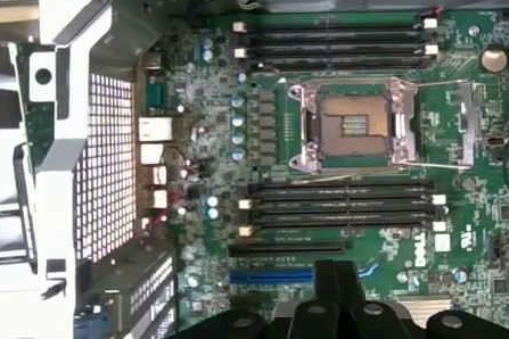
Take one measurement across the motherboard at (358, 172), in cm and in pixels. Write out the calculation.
Physical span ≈ 28.2 cm
Endpoints: (145, 175), (501, 171)
Span in the image = sqrt((501 - 145)^2 + (175 - 171)^2) = 356 px
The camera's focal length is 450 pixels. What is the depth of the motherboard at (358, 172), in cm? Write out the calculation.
Depth = focal length * physical span / span in the image = 450 * 28.2 / 356 = 35.6 cm
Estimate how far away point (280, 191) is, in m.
0.360
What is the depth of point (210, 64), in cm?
36.4
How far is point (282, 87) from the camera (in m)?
0.364
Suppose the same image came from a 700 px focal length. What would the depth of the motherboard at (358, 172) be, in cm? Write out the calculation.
Depth = focal length * physical span / span in the image = 700 * 28.2 / 356 = 55.4 cm
